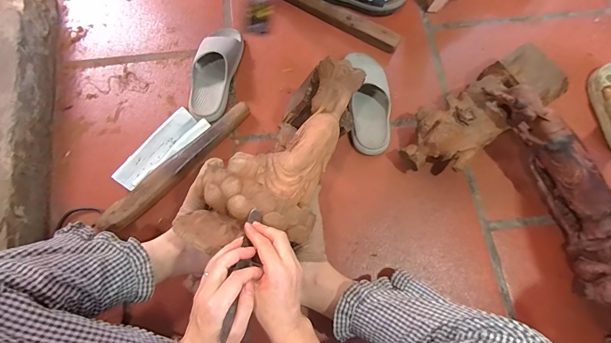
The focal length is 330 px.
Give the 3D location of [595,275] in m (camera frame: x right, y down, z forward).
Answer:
(0.513, 0.184, 0.601)

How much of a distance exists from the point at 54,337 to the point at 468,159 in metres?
0.724

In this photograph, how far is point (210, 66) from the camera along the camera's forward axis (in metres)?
0.768

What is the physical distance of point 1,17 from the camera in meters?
0.713

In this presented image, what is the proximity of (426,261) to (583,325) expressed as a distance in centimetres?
31.3

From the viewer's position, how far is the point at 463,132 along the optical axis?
68.2 cm

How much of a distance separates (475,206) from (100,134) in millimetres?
856

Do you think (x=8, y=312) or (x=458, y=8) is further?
(x=458, y=8)

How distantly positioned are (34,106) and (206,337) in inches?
26.23

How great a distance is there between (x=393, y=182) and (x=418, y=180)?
56 millimetres

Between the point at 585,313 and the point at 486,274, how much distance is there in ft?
0.637

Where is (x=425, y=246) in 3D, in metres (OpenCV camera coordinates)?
(0.248, 0.156, 0.694)

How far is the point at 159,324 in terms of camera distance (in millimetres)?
653

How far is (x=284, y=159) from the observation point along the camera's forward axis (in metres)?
0.524

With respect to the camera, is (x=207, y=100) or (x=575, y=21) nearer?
(x=207, y=100)

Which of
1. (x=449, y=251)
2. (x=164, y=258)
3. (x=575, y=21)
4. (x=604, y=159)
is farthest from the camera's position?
(x=575, y=21)

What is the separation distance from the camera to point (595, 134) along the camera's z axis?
77.5 cm

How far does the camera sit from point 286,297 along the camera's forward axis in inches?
16.12

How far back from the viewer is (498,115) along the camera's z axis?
0.687 metres

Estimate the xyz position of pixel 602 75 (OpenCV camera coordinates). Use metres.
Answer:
(0.693, -0.225, 0.785)

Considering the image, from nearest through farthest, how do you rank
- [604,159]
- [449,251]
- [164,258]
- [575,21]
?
1. [164,258]
2. [449,251]
3. [604,159]
4. [575,21]

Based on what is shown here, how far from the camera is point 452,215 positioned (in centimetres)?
71.3

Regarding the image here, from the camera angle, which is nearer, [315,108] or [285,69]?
[315,108]
